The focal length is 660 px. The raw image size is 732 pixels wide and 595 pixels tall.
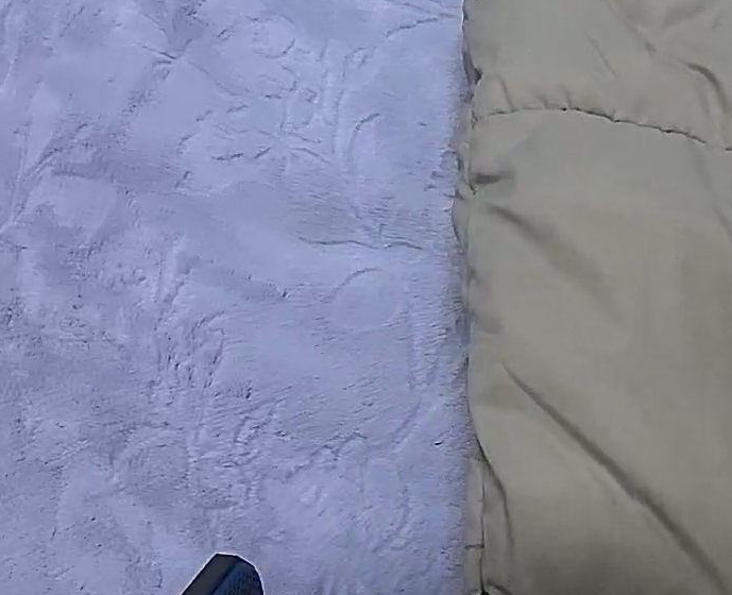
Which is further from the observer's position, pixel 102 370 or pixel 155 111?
pixel 155 111

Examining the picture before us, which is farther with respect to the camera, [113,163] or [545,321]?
[113,163]

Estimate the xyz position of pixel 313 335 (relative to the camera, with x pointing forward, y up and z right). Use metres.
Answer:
(0.196, -0.011, -0.016)

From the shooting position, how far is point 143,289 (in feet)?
0.68

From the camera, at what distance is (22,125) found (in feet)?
0.78

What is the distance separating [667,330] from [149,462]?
0.15 metres

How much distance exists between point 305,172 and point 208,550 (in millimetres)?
122

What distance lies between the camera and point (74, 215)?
0.22 m

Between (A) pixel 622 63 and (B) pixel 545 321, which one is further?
(A) pixel 622 63

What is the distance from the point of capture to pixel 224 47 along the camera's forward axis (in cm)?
23.9

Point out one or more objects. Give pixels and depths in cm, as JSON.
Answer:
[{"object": "lavender bed cover", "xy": [99, 233], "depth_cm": 21.7}]

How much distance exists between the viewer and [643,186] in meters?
0.14

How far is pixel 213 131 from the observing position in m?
0.23

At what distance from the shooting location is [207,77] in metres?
0.23

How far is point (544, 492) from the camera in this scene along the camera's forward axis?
0.11 meters

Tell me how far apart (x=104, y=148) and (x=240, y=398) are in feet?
0.37

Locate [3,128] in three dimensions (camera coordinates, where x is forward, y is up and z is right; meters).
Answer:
(0.241, 0.073, -0.156)

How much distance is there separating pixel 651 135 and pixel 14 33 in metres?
0.28
